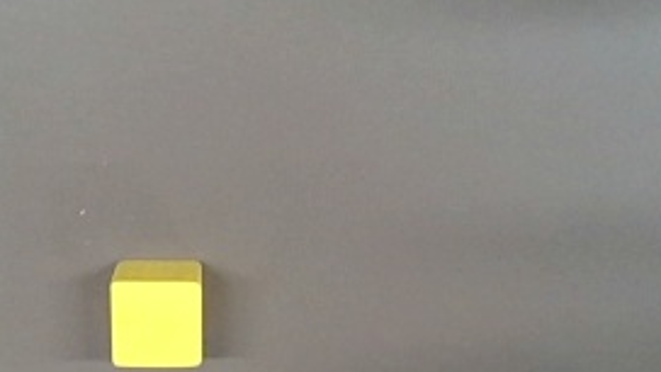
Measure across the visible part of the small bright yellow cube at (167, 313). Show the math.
True size ~ 4.7 cm
Opposite edges: (113, 313), (200, 313)
Size in pixels = 200 - 113 = 87 px
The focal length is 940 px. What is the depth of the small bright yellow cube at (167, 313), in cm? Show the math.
Depth = focal length * true size / size in pixels = 940 * 4.7 / 87 = 50.8 cm
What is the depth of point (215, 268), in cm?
55.6
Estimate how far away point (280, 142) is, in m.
0.537
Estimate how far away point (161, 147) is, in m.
0.539
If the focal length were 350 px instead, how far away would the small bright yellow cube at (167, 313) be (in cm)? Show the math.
Depth = focal length * true size / size in pixels = 350 * 4.7 / 87 = 18.9 cm
